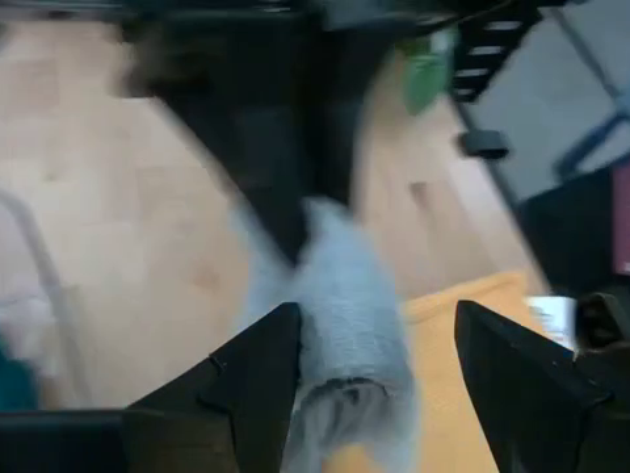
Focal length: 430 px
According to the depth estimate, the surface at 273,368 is 0.078 m from the camera.
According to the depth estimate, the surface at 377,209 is 0.374 m from the camera.
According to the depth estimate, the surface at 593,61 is 1.601 m from the camera.
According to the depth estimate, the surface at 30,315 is 0.286 m from the camera.
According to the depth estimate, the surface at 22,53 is 0.378 m from the camera.
